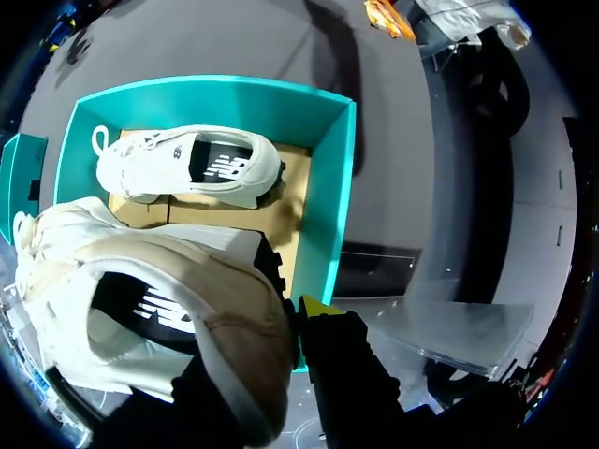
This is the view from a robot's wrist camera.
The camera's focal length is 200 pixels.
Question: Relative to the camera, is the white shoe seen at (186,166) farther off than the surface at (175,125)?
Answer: nope

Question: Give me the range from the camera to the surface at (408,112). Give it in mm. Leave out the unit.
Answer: 322

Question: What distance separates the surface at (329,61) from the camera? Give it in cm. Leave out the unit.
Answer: 28.8

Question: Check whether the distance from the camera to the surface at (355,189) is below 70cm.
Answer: yep

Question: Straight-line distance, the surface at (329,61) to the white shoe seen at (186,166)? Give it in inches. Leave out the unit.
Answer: 13.3

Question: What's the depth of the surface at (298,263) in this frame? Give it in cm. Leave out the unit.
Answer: 29.1

